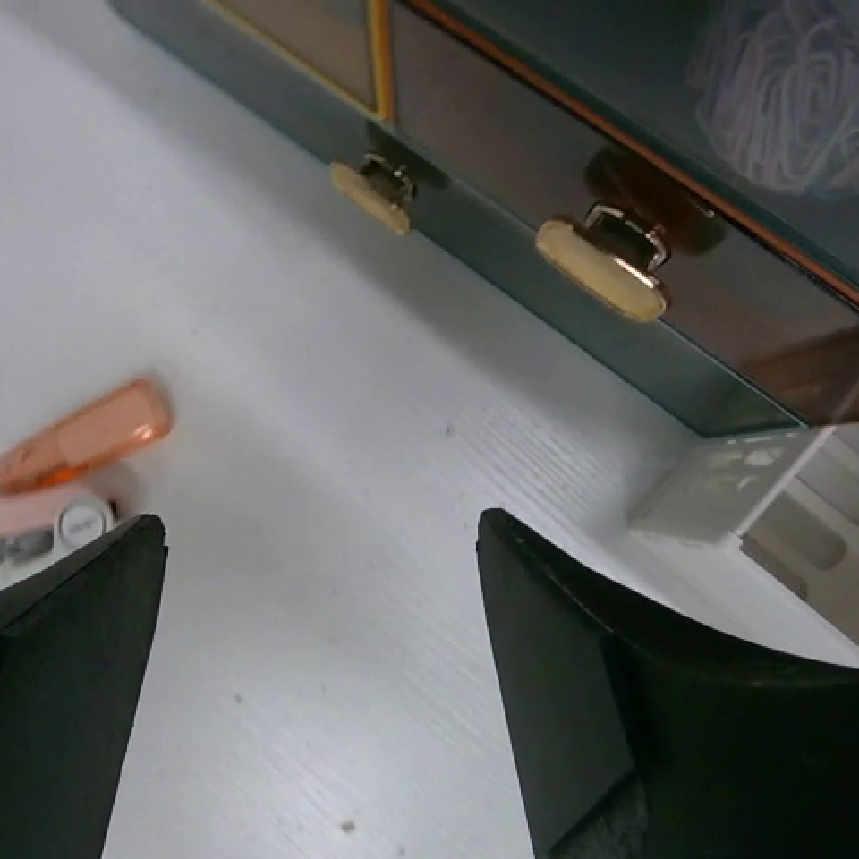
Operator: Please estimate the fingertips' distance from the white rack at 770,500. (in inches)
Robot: That's about 5.7 inches.
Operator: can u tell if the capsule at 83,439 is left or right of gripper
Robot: Looks like left.
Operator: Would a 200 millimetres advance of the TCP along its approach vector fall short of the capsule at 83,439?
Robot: No
